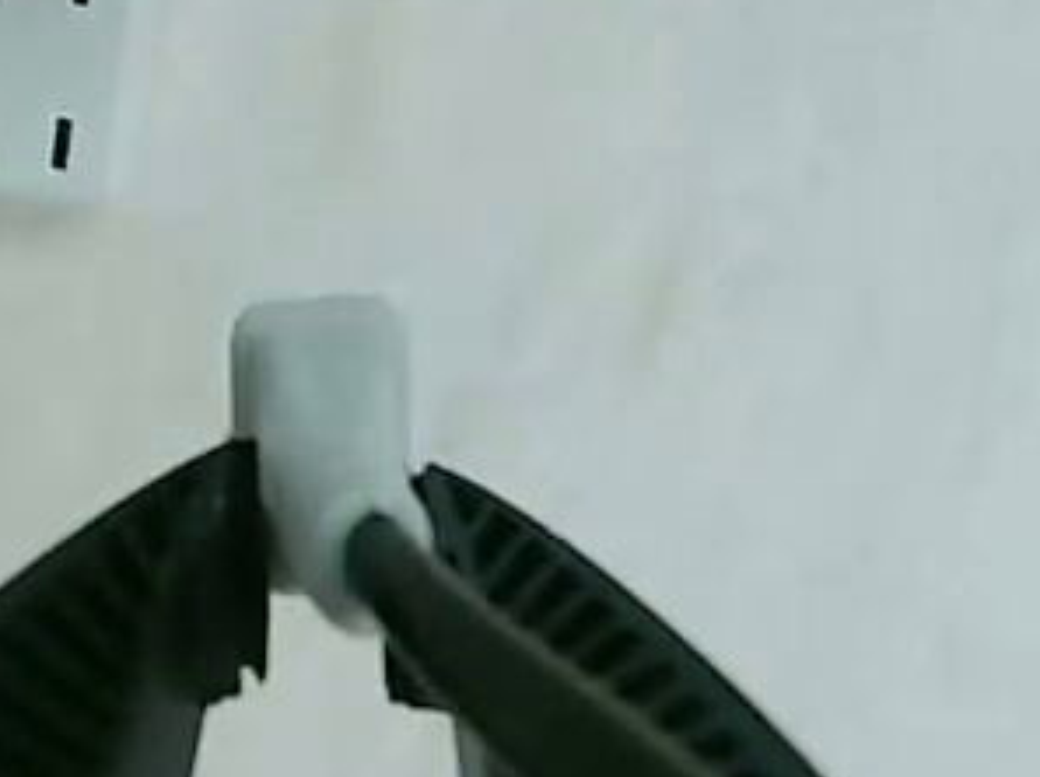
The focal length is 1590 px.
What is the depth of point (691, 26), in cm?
23.5
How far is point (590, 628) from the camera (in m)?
0.11
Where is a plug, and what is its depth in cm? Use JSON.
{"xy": [316, 393], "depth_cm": 13.6}
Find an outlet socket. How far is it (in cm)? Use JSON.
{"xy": [15, 12], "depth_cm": 22.7}
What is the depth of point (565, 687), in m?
0.09
